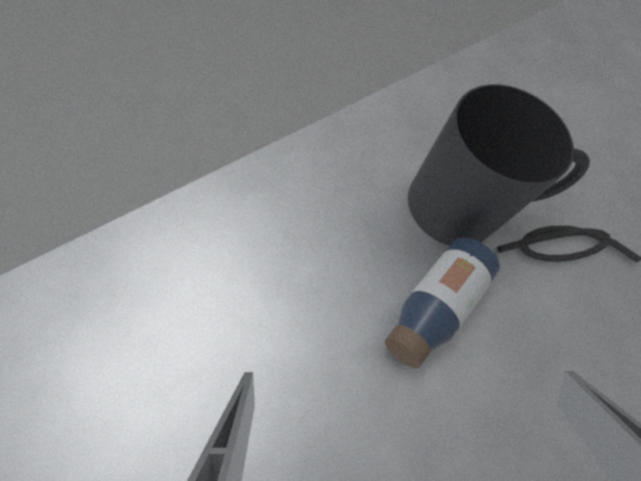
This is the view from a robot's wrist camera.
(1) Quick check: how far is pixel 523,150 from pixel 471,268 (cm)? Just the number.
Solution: 11.4
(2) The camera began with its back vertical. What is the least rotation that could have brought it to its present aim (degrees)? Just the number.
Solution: 63
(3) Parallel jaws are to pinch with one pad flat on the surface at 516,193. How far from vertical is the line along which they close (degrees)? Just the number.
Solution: 89
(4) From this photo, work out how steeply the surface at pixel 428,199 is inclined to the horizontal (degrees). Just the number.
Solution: 89
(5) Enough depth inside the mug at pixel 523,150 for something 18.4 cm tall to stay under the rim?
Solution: No.
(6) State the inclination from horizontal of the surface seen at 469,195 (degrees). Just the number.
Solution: 89
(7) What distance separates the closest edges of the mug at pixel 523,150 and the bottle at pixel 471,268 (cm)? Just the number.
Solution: 0.7
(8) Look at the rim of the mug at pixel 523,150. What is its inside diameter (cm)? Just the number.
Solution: 8.6
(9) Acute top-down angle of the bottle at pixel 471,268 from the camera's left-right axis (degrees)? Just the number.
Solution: 49
